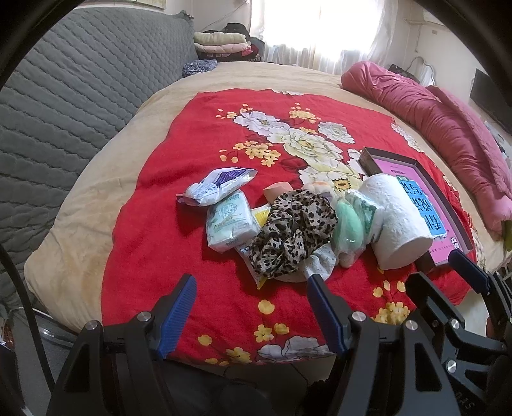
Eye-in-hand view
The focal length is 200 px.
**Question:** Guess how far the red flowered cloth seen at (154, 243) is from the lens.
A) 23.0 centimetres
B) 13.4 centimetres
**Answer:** A

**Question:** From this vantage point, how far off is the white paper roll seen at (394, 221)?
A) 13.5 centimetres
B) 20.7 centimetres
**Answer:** B

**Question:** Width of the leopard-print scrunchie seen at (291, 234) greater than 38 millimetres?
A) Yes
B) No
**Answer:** A

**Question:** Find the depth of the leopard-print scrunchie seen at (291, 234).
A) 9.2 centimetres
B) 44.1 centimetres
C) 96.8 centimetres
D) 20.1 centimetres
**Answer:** D

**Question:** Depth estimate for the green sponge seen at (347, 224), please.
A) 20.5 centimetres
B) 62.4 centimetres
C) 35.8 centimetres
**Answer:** A

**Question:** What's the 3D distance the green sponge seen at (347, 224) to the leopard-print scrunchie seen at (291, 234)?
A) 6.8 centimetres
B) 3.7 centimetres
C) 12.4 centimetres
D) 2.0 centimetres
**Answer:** A

